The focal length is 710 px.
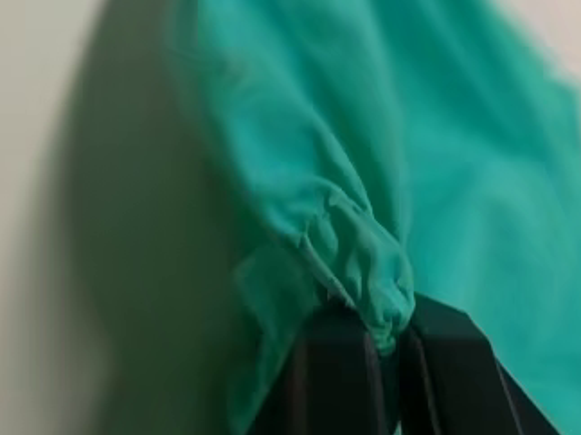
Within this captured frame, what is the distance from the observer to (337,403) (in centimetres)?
6.8

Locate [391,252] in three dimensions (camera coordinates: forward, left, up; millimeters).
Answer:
(92, -13, -5)

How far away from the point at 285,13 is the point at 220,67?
0.065 feet

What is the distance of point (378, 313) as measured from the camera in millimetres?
85

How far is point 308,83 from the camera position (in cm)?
11.2

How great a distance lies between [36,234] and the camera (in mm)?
118

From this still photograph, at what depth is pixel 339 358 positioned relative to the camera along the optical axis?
74mm

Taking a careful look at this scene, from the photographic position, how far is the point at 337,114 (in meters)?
0.11

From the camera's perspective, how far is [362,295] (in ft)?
0.28

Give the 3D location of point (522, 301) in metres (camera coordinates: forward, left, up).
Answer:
(0.183, -0.061, -0.022)

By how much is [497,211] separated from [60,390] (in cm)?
11.9

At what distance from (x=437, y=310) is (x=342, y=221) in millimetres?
17

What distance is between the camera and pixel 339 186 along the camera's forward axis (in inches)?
3.92

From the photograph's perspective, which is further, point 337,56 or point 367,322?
point 337,56

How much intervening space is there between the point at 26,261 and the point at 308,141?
0.167 feet

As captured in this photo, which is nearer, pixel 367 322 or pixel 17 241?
pixel 367 322

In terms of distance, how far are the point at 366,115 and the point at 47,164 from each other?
0.181ft

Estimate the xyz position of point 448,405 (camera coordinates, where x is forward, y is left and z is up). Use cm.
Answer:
(6.9, -1.6, -1.9)

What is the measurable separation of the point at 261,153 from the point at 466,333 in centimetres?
3.9

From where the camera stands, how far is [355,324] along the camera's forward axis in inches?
3.15
